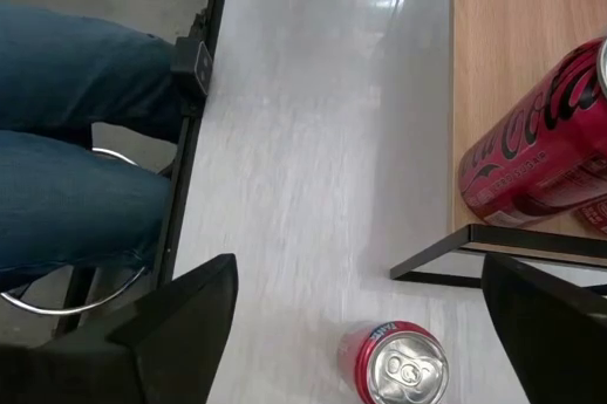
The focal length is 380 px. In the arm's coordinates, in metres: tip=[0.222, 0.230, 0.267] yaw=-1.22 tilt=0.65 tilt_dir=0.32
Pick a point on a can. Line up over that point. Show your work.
Can: pixel (601, 130)
Going straight down, the gripper lands at: (332, 311)
Error right in the picture ≈ 0.099 m
Error up in the picture ≈ 0.060 m
Picture right, in the arm's axes = (cos(yaw), sin(yaw)) = (cos(-1.22), sin(-1.22)) = (0.344, -0.939)
Picture up, in the arm's axes = (-sin(yaw), cos(yaw)) = (0.939, 0.344)
Move = error right * picture right + error up * picture up = 0.099 * (0.344, -0.939) + 0.060 * (0.939, 0.344) = (0.090, -0.072) m
Target = tip + move = (0.222, 0.230) + (0.090, -0.072) = (0.312, 0.158) m
Length of the move = sqrt(0.090^2 + (-0.072)^2) = 0.115 m
Lined up already (within 0.02 m)? 0.115 >= 0.02, so no
